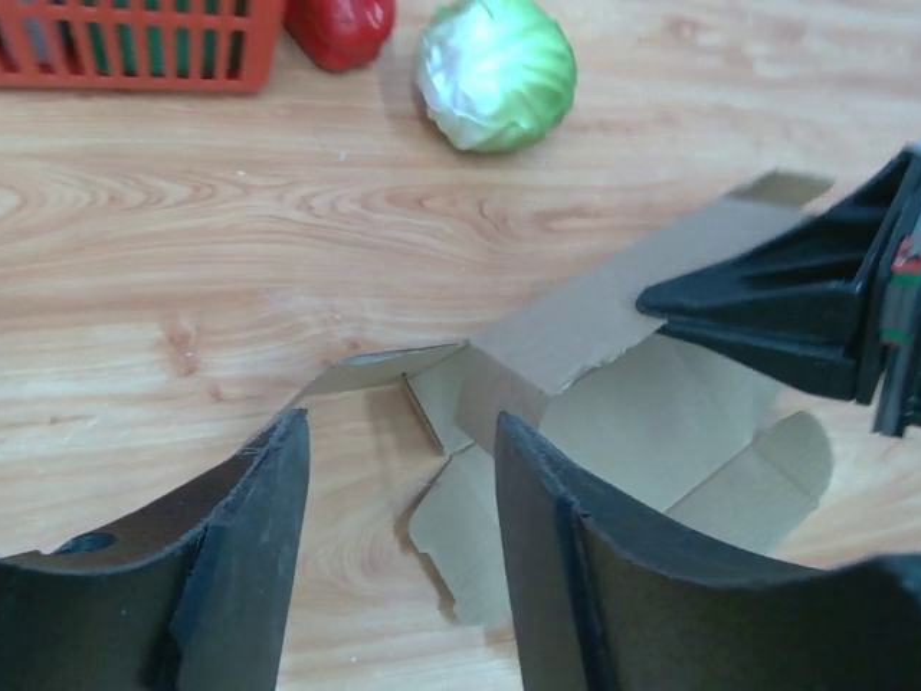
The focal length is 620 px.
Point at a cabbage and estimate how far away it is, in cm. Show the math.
Position in the image: (495, 65)
Edge pixels: (416, 76), (576, 76)
Size in the image = 576 − 416 = 160 px
Real size ≈ 9.6 cm
Depth = focal length × real size ÷ size in the image = 620 × 9.6 ÷ 160 = 37.2 cm
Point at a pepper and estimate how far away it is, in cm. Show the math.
Position in the image: (338, 29)
Edge pixels: (291, 35), (389, 35)
Size in the image = 389 − 291 = 98 px
Real size ≈ 6.6 cm
Depth = focal length × real size ÷ size in the image = 620 × 6.6 ÷ 98 = 41.8 cm
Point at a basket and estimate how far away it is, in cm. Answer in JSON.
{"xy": [51, 43], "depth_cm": 32.3}
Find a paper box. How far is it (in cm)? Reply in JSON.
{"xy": [643, 403], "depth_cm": 37.8}
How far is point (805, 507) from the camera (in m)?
0.377
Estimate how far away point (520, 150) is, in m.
0.431
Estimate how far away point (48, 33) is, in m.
0.316
